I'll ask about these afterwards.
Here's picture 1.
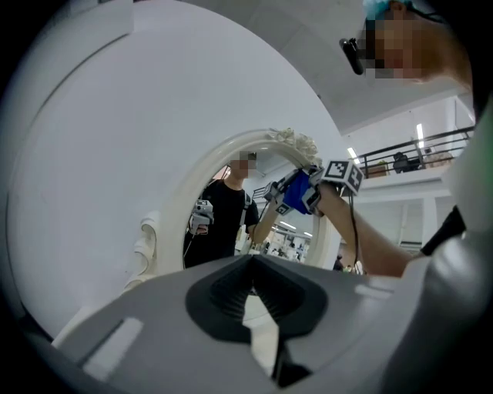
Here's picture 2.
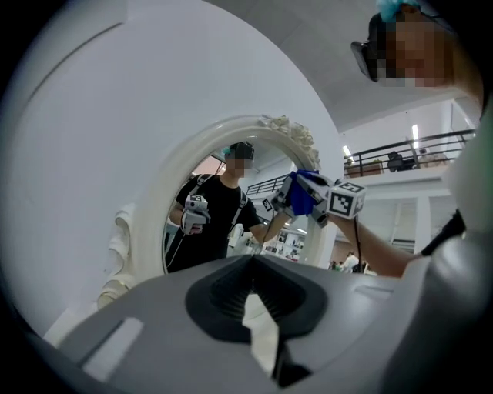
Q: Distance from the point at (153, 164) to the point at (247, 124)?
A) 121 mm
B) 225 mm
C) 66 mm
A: B) 225 mm
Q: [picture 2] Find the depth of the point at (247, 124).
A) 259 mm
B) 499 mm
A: A) 259 mm
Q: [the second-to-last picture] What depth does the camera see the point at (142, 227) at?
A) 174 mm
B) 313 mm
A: A) 174 mm
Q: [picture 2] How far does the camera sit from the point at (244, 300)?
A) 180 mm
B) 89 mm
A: B) 89 mm
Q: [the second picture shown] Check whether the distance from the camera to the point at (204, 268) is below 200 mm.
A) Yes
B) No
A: A) Yes
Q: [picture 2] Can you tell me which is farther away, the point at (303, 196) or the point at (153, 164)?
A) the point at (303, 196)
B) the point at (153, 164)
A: A) the point at (303, 196)
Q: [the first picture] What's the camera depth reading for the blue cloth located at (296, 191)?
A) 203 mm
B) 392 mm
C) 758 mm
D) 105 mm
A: B) 392 mm
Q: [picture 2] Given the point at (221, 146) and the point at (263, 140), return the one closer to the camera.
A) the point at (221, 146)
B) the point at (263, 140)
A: A) the point at (221, 146)
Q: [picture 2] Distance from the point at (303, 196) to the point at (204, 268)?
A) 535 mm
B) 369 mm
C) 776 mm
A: B) 369 mm
